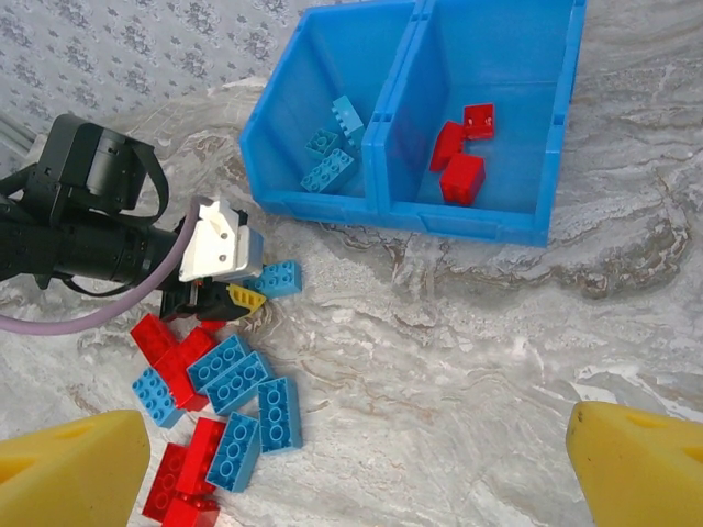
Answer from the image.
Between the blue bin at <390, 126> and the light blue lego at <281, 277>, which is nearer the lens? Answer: blue bin
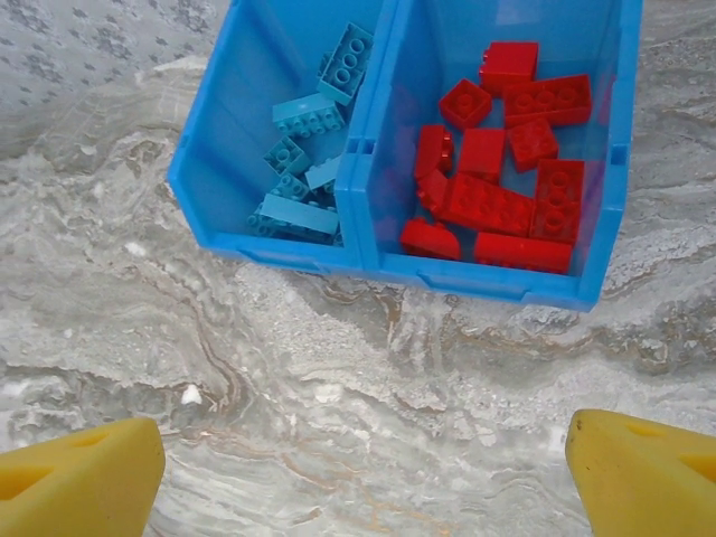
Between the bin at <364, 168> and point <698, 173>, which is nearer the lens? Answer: bin at <364, 168>
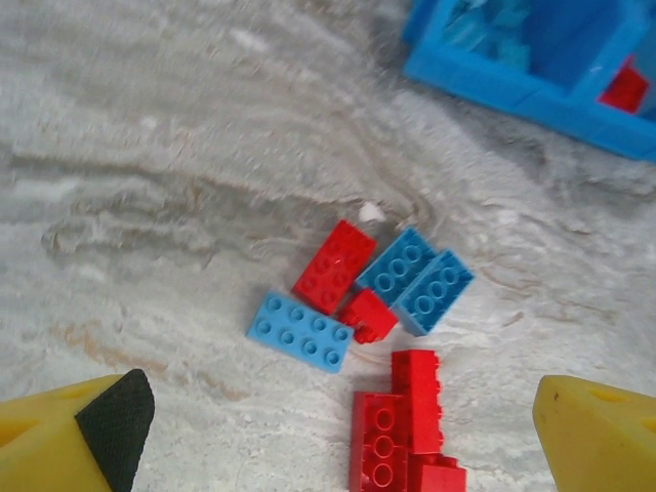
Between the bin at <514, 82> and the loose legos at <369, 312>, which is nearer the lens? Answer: loose legos
